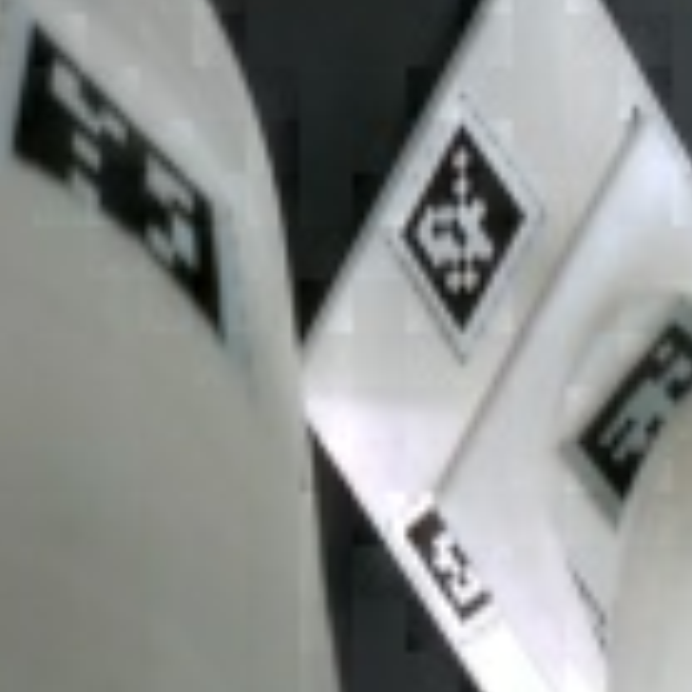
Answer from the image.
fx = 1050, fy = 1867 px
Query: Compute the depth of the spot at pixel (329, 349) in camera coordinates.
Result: 24.8 cm
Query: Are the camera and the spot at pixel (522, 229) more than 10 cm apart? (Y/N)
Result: Y
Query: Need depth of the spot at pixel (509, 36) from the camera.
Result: 24.6 cm
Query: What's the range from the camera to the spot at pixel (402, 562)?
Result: 25.9 cm
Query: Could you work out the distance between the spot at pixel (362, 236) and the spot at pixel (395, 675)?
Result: 6.6 cm
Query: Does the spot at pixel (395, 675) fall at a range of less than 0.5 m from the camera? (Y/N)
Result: Y
